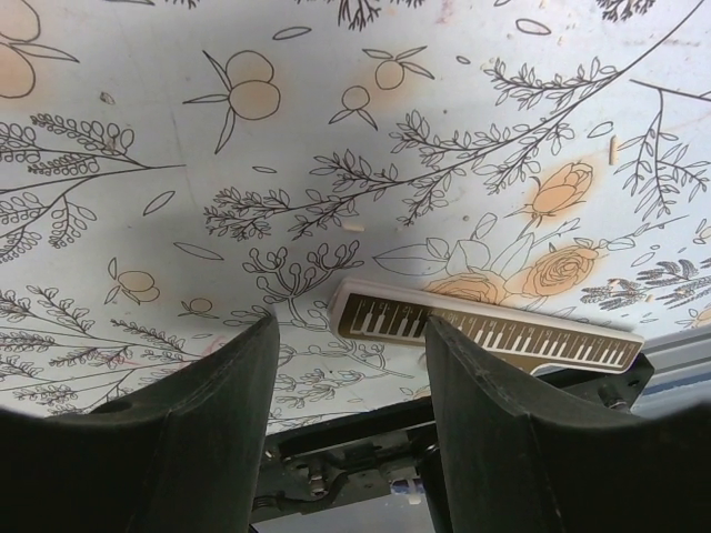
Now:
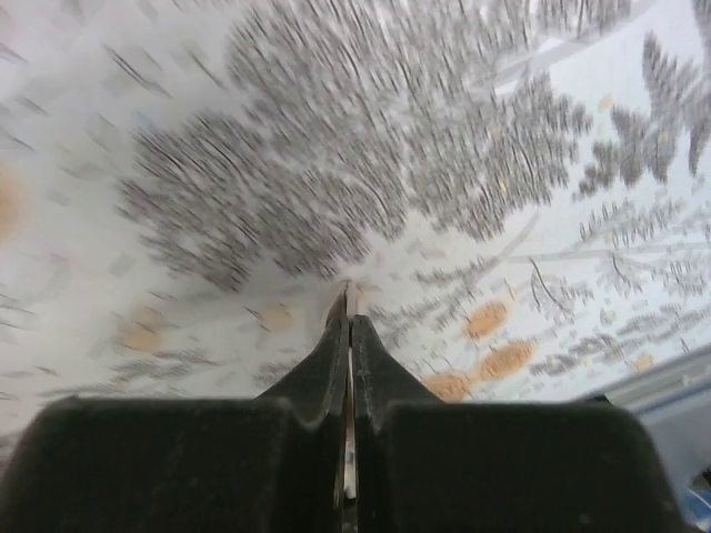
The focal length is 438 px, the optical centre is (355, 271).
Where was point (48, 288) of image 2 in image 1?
out of view
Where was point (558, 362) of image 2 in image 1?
[618, 290]
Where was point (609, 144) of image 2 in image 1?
out of view
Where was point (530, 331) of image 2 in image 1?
[607, 228]
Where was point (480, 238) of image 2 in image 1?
[611, 15]
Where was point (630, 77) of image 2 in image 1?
out of view
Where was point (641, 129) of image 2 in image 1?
out of view
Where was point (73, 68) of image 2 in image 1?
out of view
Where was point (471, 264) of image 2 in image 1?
[579, 71]
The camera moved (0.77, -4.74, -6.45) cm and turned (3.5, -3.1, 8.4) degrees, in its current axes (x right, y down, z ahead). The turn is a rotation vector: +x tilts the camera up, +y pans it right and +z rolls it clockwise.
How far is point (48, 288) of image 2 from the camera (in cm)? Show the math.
In image 1: out of view, so can't triangulate
Depth ≈ 13.1 cm
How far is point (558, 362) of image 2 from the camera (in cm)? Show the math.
In image 1: (618, 290)
Lens distortion: small
Corrected for the turn = (618, 290) rotated by (-3.5, 3.1, -8.4) degrees = (654, 276)
Disparity in x = 654 - 558 = 96 px
Pixels from centre = 654 - 355 = 299 px
Depth = (focal length · move right - pixels from centre · move ahead) / disparity = (438 · 0.77 - 299 · (-6.45)) / 96 = (337.26 - (-1928.55)) / 96 = 2265.81 / 96 = 23.6 cm
